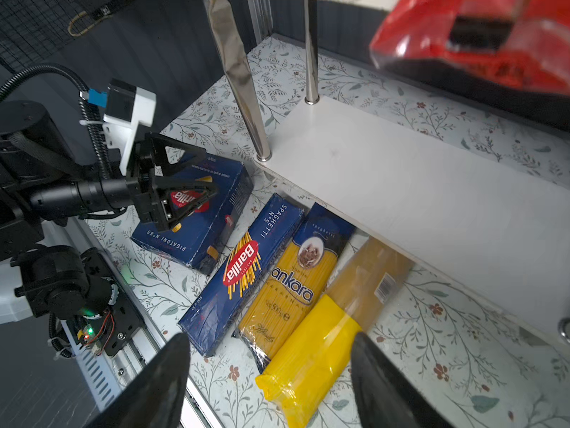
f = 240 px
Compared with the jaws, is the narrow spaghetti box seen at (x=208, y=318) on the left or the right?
left
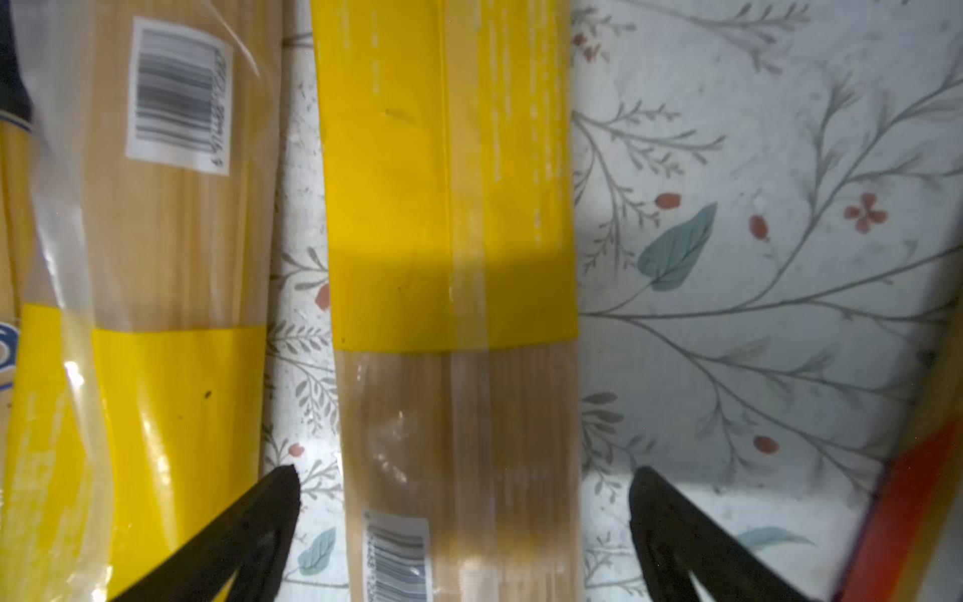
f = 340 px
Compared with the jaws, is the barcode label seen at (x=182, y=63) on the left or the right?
left
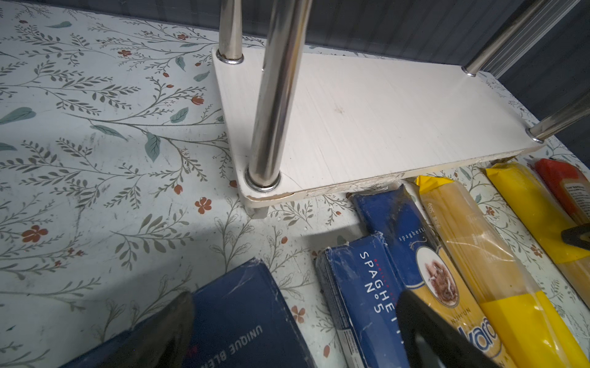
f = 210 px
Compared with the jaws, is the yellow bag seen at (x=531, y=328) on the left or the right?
right
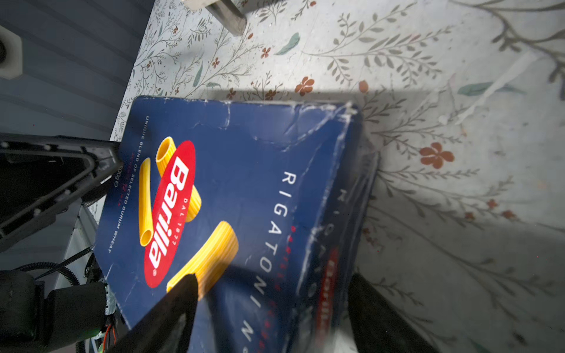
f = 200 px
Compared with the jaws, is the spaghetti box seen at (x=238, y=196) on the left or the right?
left
